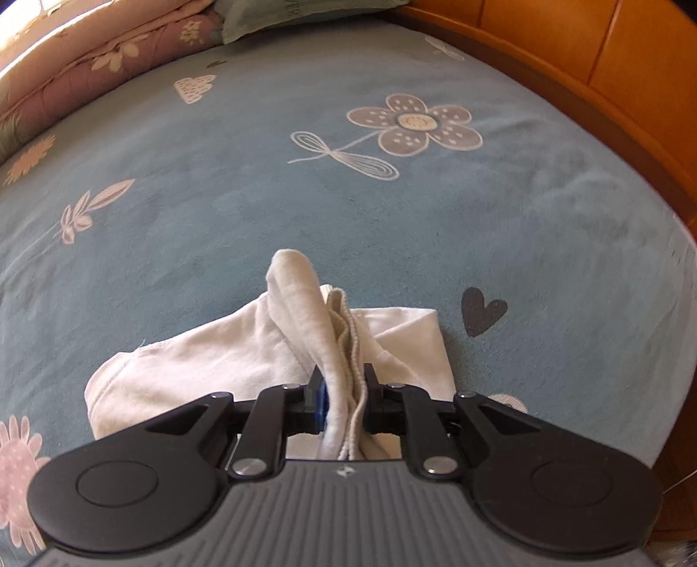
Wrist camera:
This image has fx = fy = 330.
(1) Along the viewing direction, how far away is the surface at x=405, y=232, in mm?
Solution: 257 millimetres
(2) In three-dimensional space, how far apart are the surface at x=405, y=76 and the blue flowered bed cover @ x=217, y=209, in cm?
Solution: 37 centimetres
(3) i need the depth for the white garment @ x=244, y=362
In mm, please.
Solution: 174 millimetres
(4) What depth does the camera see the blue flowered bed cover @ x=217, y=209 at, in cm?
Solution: 27 centimetres
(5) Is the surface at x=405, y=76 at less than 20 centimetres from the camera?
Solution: No
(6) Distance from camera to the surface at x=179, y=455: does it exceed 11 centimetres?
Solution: No
